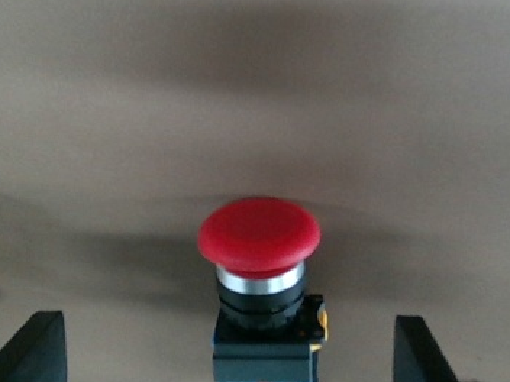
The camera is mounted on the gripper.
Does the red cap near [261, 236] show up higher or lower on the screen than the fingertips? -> Higher
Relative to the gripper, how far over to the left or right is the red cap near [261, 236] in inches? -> Right by 0.3 in
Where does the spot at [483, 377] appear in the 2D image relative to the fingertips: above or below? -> Below
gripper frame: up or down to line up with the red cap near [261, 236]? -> Up
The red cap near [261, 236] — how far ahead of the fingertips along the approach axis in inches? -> 0.5 in
